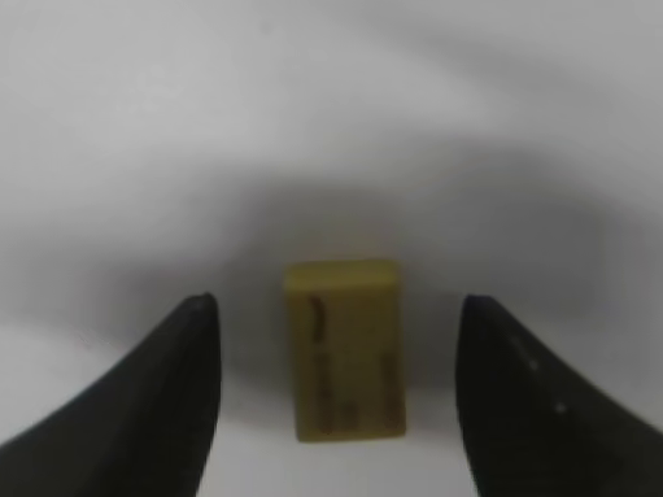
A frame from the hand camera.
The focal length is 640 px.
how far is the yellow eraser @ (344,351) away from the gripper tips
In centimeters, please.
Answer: It's 0.4 centimeters.
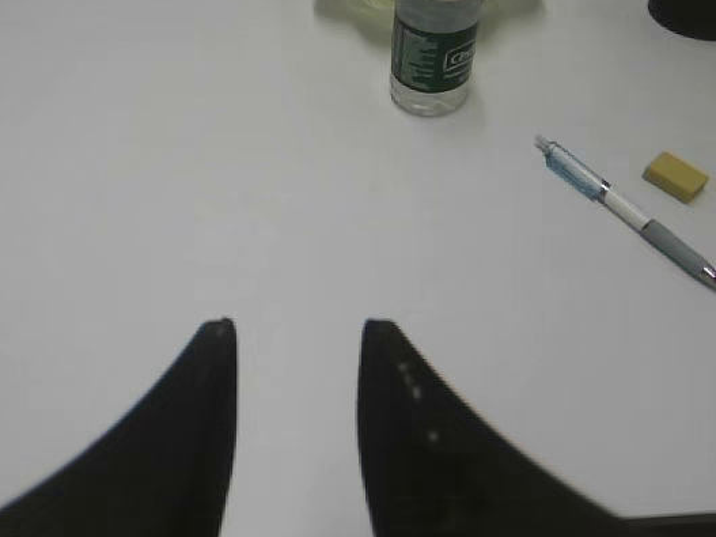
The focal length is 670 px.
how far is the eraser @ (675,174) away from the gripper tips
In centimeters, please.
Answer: It's 40.8 centimeters.
